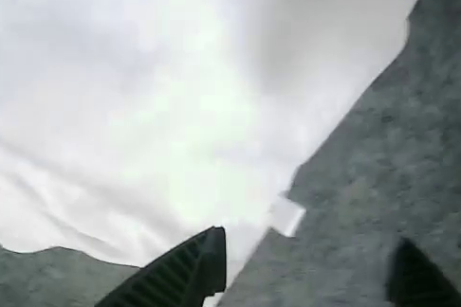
Estimate depth: the small tag at (x=285, y=216). Give it in inches. -> 8.4 in.
What's the actual width across the small tag at (x=285, y=216) (inches)? -> 0.6 in.
In the actual world, the white shirt at (x=161, y=87) is how far from the small tag at (x=285, y=216) (inches)? -> 3.4 in.
